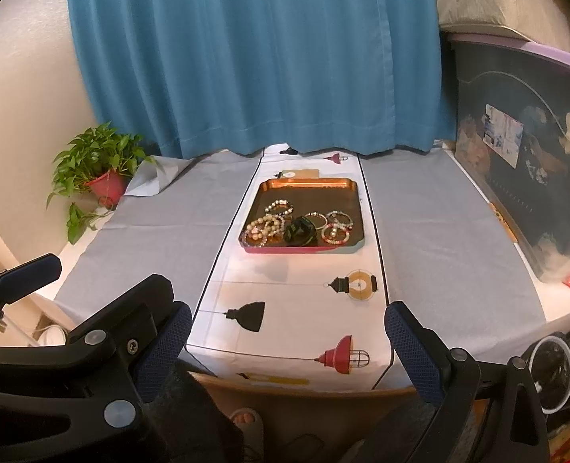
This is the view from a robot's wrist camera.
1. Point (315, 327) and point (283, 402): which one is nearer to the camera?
point (315, 327)
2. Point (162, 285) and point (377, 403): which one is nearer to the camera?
point (162, 285)
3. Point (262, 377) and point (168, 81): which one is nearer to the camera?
point (262, 377)
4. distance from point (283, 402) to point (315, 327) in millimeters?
561 mm
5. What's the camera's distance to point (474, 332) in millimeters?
280 mm
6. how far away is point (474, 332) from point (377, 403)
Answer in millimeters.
553 mm
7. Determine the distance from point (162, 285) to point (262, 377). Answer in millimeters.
364 mm
